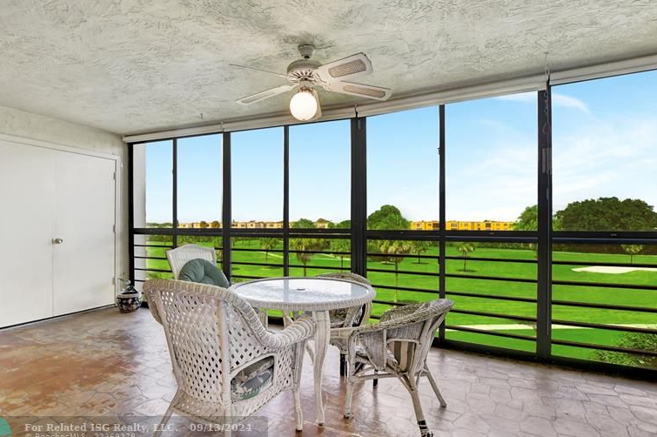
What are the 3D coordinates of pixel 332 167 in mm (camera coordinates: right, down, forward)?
(62, -735, 5120)

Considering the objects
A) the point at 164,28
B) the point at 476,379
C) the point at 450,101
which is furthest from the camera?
the point at 450,101

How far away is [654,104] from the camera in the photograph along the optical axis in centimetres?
307

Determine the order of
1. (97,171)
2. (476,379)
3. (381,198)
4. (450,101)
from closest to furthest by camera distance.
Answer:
1. (476,379)
2. (450,101)
3. (381,198)
4. (97,171)

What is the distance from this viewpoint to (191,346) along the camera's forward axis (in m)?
1.65

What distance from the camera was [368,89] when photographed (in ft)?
7.81

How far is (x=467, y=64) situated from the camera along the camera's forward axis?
283cm

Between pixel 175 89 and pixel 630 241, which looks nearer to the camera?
pixel 630 241

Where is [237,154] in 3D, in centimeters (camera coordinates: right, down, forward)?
(-117, -82, 452)

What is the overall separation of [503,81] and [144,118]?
396 cm

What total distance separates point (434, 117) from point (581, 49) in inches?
48.7

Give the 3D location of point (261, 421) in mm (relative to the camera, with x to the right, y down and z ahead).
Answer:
(-398, 1205, 2096)

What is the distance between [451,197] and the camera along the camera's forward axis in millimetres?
3422

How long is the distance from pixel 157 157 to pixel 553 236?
496 cm

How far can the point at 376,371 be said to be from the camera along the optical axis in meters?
2.21

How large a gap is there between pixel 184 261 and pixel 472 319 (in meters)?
7.37

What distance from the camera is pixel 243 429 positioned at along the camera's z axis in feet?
6.62

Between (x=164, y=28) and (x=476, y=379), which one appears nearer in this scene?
(x=164, y=28)

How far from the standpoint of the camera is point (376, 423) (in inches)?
81.7

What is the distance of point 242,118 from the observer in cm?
434

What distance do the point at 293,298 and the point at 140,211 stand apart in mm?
4097

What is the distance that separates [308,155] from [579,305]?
3527 millimetres

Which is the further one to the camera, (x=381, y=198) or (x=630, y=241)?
(x=381, y=198)
